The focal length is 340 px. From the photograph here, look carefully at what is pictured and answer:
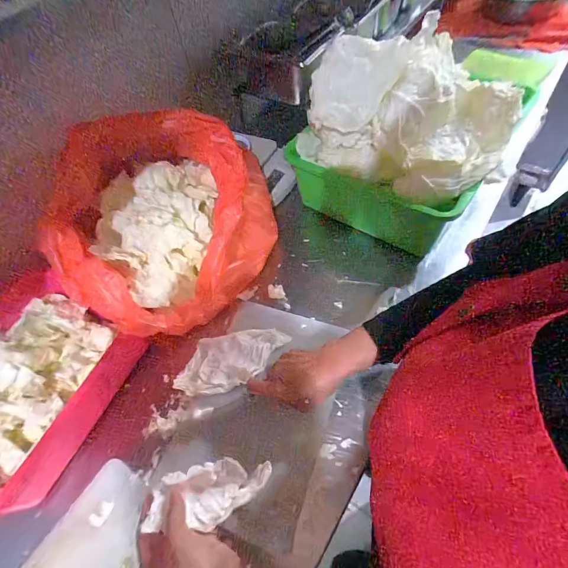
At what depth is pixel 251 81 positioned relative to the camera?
66.3 cm

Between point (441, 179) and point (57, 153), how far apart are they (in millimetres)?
584

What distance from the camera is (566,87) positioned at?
1.051m

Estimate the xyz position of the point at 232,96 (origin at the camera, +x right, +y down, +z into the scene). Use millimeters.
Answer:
(-109, -392, 718)

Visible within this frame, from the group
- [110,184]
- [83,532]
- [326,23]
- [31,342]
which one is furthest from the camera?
[326,23]

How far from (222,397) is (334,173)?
0.394 m

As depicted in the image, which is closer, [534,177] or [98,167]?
[98,167]

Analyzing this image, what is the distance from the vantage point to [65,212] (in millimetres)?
573

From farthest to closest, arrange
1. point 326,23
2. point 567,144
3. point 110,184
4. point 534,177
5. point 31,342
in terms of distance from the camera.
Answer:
1. point 534,177
2. point 567,144
3. point 326,23
4. point 110,184
5. point 31,342

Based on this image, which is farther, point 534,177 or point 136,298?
point 534,177

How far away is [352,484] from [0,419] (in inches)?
18.05

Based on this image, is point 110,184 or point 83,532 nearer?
point 83,532

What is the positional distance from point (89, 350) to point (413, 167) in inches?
21.96

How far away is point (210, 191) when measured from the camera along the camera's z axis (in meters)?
0.597

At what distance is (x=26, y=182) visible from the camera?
21.26 inches

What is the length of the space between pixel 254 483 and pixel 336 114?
1.657ft

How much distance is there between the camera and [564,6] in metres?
1.007

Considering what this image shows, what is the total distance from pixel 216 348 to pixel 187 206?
0.236 metres

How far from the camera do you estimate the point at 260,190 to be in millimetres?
656

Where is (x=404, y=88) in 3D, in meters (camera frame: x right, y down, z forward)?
(0.160, -0.258, 0.453)

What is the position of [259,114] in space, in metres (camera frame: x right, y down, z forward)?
(-0.054, -0.374, 0.756)

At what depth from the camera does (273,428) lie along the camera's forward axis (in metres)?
0.466

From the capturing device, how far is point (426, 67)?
445mm
